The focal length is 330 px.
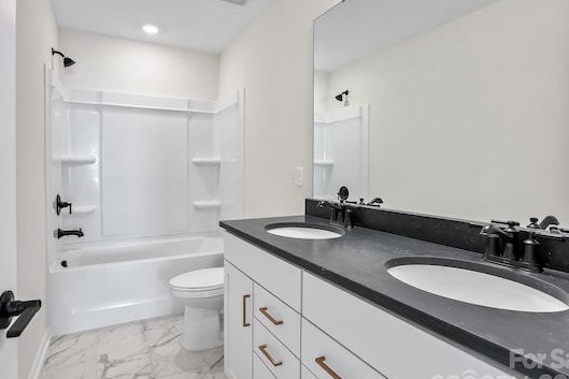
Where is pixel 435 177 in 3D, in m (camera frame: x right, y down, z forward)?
(0.62, -0.05, 1.36)

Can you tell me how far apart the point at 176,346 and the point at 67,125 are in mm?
2192

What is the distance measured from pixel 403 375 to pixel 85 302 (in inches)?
98.9

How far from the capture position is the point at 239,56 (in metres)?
3.03

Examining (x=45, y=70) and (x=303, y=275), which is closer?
(x=303, y=275)

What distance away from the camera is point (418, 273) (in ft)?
3.53

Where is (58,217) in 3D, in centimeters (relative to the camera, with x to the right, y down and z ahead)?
(-189, 23, 271)

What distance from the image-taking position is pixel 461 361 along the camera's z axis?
0.59 meters

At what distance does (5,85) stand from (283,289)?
94cm

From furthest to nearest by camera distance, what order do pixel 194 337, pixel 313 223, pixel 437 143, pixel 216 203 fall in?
pixel 216 203 > pixel 194 337 > pixel 313 223 > pixel 437 143

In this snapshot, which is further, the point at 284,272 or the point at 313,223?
the point at 313,223

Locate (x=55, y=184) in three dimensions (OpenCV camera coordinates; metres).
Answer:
(-1.78, -0.04, 2.50)

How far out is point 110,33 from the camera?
9.84 ft

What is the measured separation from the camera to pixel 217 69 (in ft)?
11.8

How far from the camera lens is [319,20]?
1943mm

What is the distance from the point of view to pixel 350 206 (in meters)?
1.73

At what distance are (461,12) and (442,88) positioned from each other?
28 centimetres

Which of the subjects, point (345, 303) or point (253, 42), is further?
point (253, 42)

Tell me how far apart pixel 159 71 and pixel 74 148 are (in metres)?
1.12

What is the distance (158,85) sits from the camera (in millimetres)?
3327

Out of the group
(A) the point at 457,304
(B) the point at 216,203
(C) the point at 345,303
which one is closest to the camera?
(A) the point at 457,304

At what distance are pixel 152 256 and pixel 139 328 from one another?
3.01ft

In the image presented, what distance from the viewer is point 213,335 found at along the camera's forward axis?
2214mm
